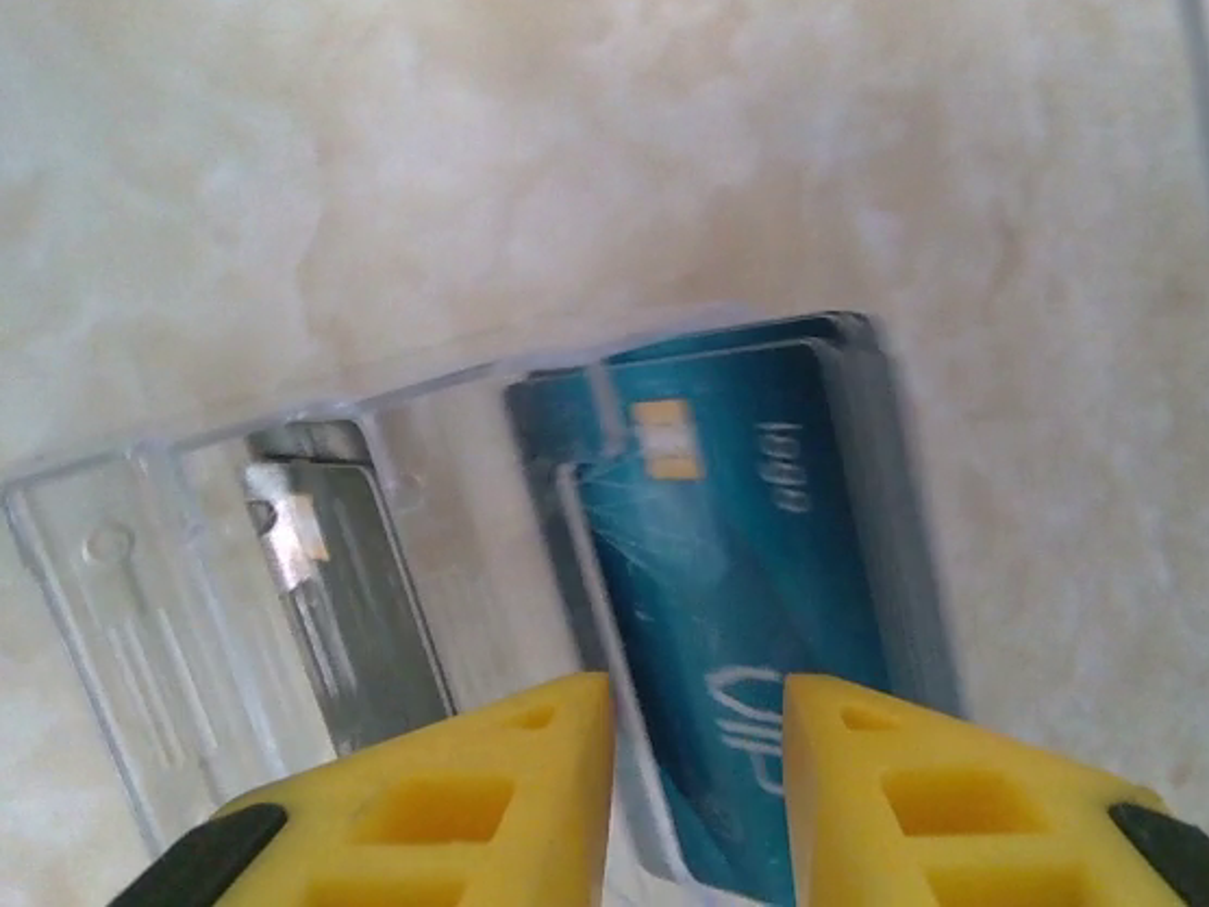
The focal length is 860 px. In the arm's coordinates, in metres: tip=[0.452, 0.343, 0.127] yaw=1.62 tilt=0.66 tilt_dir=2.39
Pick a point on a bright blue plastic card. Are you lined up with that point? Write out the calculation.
Bright blue plastic card: at (738, 603)
Spot straight below the gripper: (573, 629)
Error right in the picture: about 0.014 m
Error up in the picture: about 0.006 m
Picture right, in the arm's axes = (cos(yaw), sin(yaw)) = (cos(1.62), sin(1.62)) = (-0.049, 0.999)
Picture up, in the arm's axes = (-sin(yaw), cos(yaw)) = (-0.999, -0.049)
Move = error right * picture right + error up * picture up = 0.014 * (-0.049, 0.999) + 0.006 * (-0.999, -0.049) = (-0.007, 0.014) m
Goal = tip + move = (0.452, 0.343) + (-0.007, 0.014) = (0.445, 0.357) m
Distance to move = sqrt((-0.007)^2 + 0.014^2) = 0.016 m
Lined up (within 0.02 m)? 0.016 < 0.02, so yes
